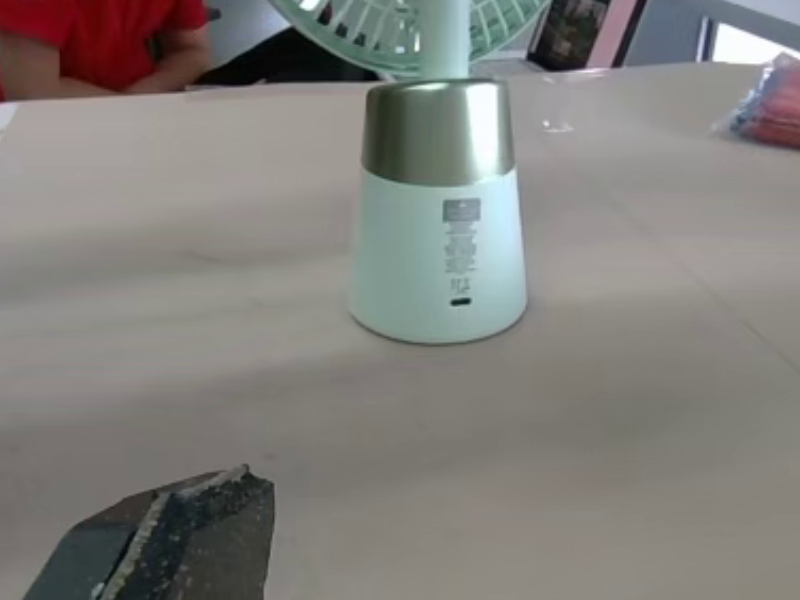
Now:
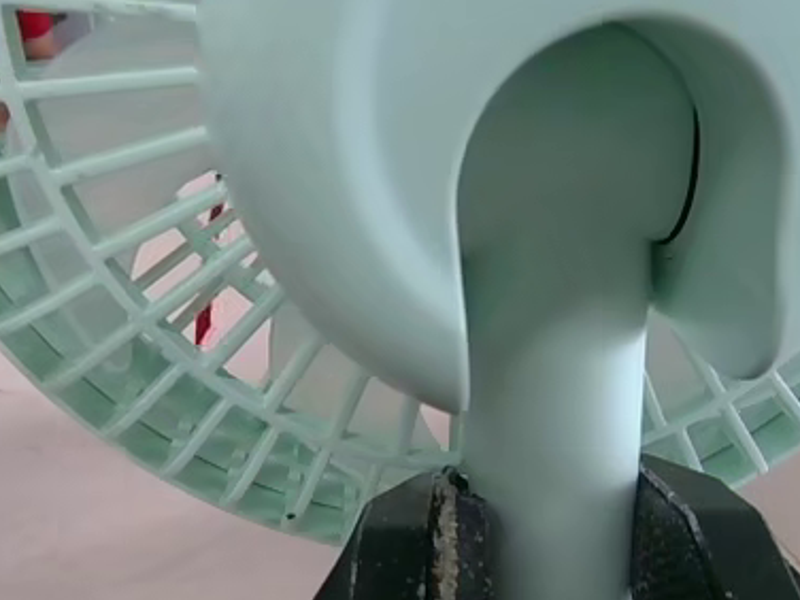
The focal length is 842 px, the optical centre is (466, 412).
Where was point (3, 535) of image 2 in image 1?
[235, 343]
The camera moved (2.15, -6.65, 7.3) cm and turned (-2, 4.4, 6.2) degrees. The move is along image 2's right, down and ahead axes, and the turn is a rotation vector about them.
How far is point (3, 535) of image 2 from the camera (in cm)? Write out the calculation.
Match in image 1: (235, 343)
Lens distortion: small
Without the rotation = (235, 343) rotated by (2, -4.4, -6.2) degrees = (155, 341)
Parallax in y = 341 - 535 = -194 px
Pixels from centre = 341 - 412 = -71 px
Depth = (focal length × move down - pixels from centre × move ahead) / parallax = (842 × (-6.65) - (-71) × 7.3) / (-194) = (-5599.3 - (-518.3)) / (-194) = -5081 / (-194) = 26.2 cm
